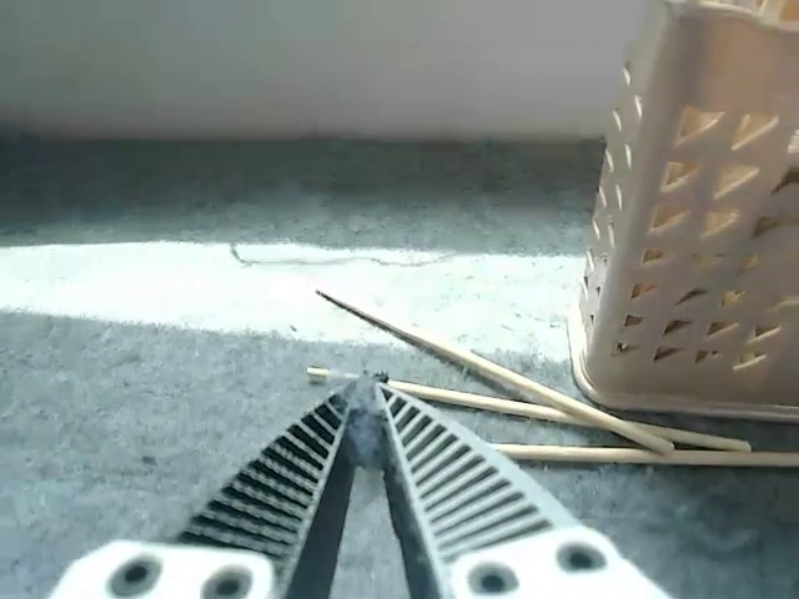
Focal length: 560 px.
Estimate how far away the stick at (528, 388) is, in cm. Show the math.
Real size ≈ 18.8 cm
Opposite edges: (317, 294), (670, 451)
Size in the image = √((670 − 317)² + (451 − 294)²) = 386 px
Depth = focal length × real size ÷ size in the image = 560 × 18.8 ÷ 386 = 27.3 cm
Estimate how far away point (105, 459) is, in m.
0.241
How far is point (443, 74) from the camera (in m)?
0.411
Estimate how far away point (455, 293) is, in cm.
31.0
